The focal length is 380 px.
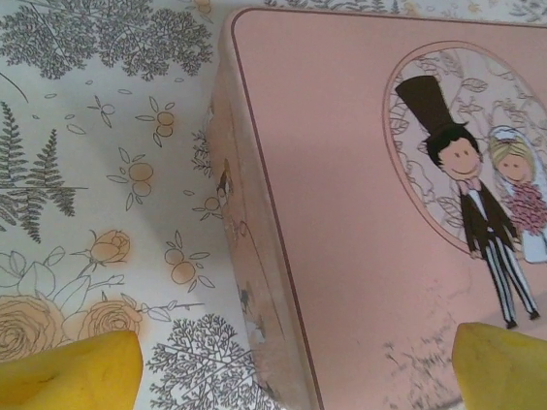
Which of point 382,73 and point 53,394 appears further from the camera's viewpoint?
point 382,73

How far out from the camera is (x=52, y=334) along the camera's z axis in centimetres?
18.0

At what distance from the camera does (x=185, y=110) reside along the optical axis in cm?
23.4

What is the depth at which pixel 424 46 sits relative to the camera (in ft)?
0.62

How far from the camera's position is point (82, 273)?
191mm

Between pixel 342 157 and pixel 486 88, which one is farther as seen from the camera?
pixel 486 88

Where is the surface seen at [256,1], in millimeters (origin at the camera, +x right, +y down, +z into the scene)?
(-12, -149, 276)

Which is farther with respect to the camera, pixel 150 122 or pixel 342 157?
pixel 150 122

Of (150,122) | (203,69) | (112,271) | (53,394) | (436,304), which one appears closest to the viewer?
(53,394)

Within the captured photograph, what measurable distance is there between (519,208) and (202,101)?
0.614 ft

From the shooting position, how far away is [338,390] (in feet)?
0.41

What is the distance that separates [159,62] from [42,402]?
0.709ft

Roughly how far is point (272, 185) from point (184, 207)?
0.09 metres

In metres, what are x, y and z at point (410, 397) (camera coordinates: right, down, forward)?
(0.049, 0.069, 0.132)

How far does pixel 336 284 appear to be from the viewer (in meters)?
0.14

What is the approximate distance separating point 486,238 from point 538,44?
0.464 ft

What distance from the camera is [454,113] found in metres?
0.18

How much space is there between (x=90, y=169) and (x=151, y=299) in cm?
7.8

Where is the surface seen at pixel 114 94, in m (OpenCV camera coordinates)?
(-0.092, -0.065, 0.224)

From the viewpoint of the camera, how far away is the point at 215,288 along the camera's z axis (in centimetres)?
20.8

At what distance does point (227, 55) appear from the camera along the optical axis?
0.509ft

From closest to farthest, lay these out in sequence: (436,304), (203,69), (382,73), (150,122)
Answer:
1. (436,304)
2. (382,73)
3. (150,122)
4. (203,69)

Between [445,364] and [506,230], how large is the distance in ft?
0.23
